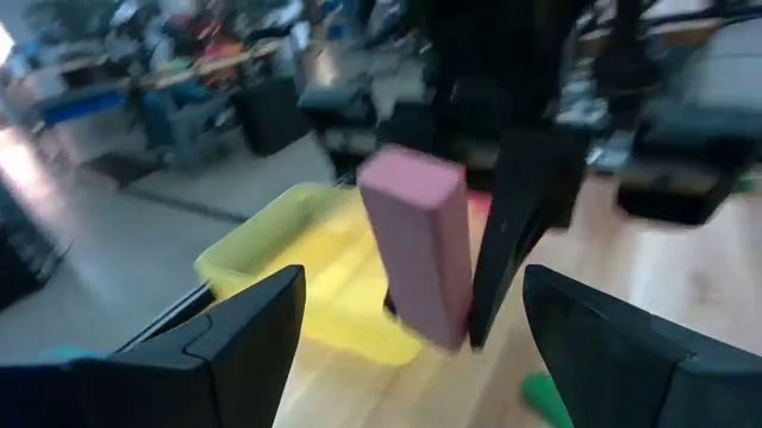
Operator: Verify: TCP axis passes within 2.3 centimetres of the pink block @ (414, 243). Write 1 for yes and 0 for no.
Robot: 1
